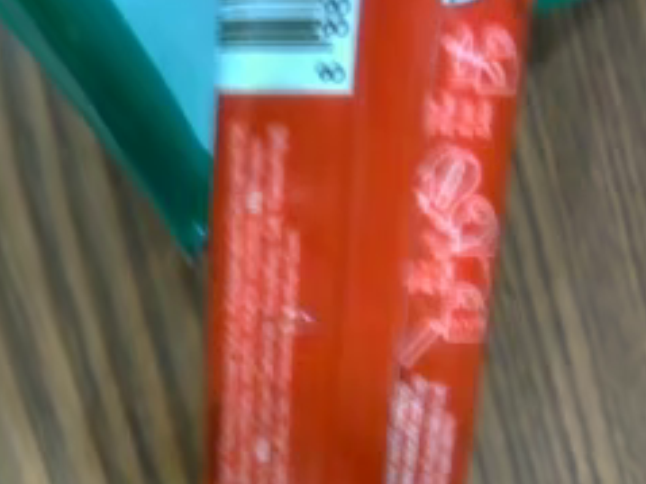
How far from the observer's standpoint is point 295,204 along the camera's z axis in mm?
84

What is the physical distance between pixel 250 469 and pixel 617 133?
0.059 m

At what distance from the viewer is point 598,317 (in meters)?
0.115

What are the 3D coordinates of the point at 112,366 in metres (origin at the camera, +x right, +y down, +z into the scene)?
(-0.026, 0.015, 0.105)

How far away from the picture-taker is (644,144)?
11.5 cm

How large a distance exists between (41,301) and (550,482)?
6.7cm

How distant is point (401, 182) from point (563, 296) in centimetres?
4.0

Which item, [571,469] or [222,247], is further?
[571,469]

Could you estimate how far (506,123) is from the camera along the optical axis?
0.086 meters

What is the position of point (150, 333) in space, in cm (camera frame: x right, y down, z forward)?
(-2.1, 1.1, 10.6)

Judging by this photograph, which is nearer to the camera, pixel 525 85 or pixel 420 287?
pixel 420 287

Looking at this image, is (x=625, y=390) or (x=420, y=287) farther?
(x=625, y=390)

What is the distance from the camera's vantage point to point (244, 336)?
87 millimetres

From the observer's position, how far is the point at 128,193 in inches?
4.10

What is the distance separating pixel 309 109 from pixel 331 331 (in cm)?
2.1

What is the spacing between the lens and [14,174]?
102 mm

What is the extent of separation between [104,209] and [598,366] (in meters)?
0.063

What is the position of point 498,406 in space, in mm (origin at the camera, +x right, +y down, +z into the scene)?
(21, 21, 114)

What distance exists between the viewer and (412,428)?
0.087 m

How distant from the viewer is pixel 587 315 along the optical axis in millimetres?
115

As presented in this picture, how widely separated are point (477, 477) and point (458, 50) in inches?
2.21
